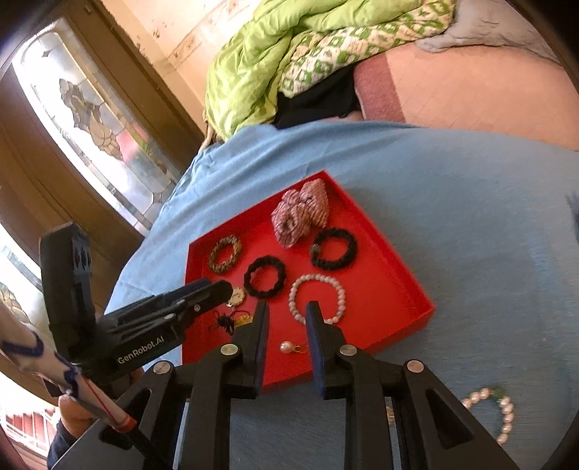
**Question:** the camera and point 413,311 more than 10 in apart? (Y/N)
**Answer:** N

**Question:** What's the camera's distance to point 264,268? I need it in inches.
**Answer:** 10.8 in

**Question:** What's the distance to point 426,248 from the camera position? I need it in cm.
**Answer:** 19.6 cm

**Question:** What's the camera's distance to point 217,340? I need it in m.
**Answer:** 0.235 m

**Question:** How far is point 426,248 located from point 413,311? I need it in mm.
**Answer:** 71 mm

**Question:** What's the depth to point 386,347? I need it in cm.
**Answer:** 15.8 cm

